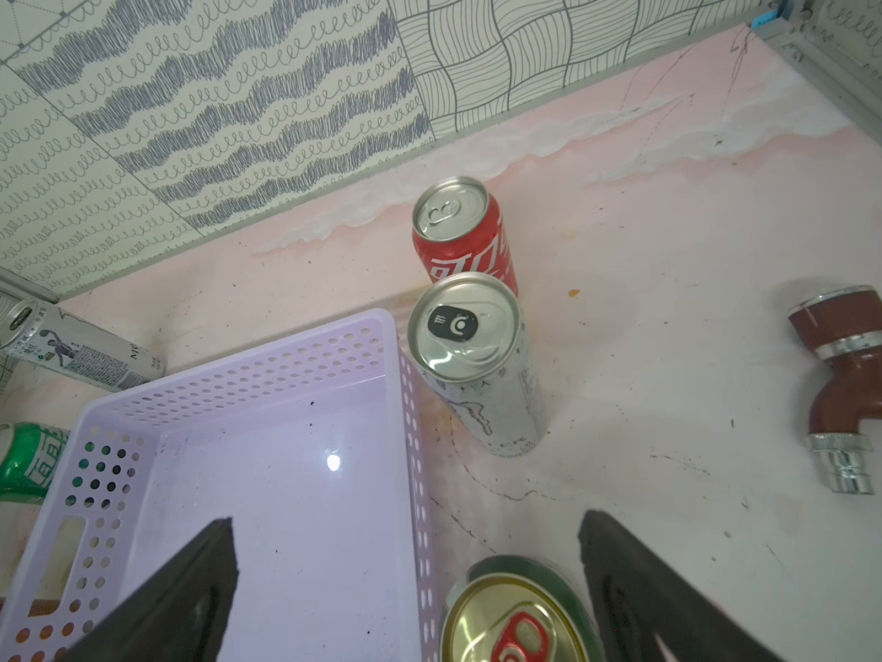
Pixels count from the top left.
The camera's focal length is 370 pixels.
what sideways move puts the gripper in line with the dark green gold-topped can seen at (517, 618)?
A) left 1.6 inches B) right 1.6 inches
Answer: B)
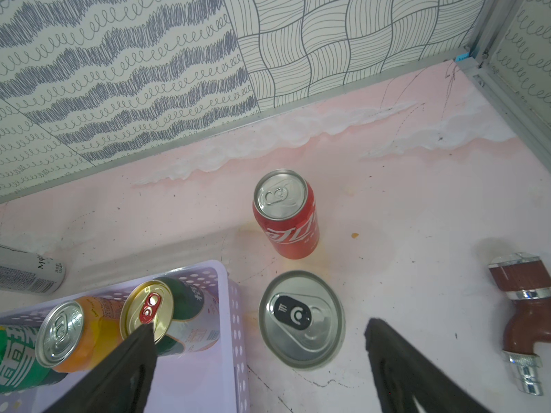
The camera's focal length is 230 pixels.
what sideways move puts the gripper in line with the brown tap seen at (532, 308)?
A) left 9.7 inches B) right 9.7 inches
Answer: B)
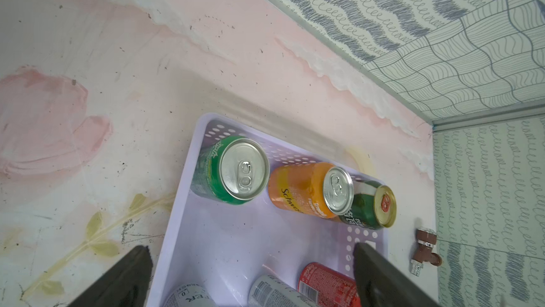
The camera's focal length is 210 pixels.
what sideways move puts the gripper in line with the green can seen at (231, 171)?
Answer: left 0.7 inches
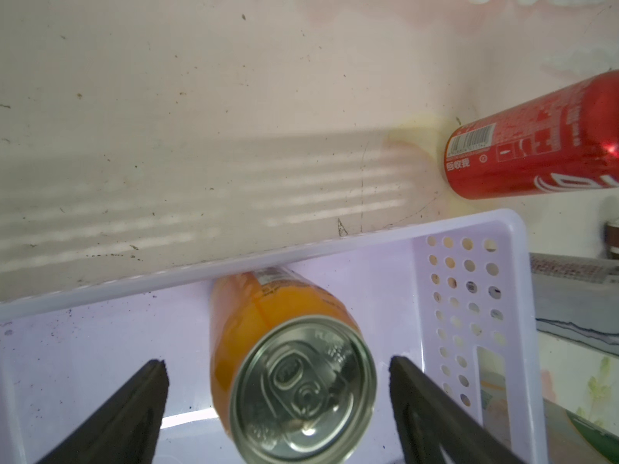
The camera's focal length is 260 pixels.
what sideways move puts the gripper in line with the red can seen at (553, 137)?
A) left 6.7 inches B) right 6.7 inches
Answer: B)
